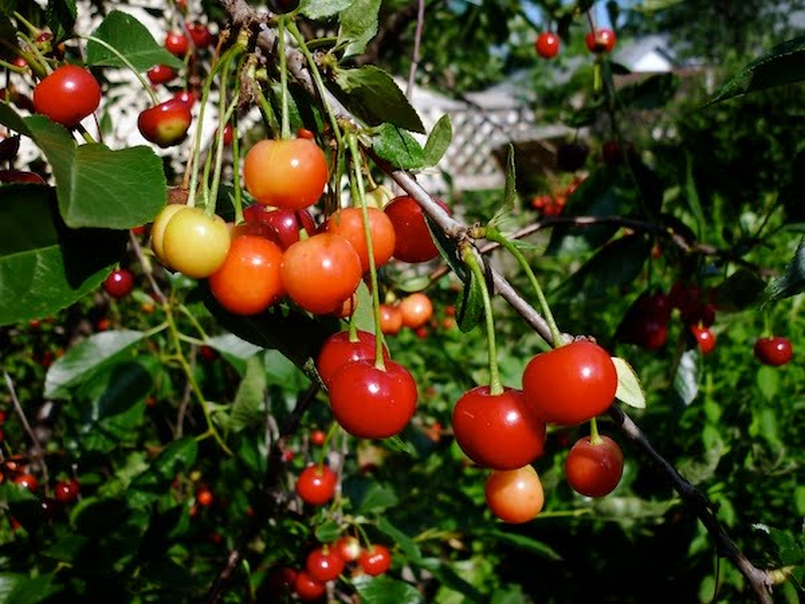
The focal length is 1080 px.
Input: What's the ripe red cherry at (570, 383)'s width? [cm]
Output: around 1.9 centimeters
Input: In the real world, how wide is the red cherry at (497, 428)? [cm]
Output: around 2.1 centimeters
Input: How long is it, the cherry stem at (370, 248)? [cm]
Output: around 5.1 centimeters
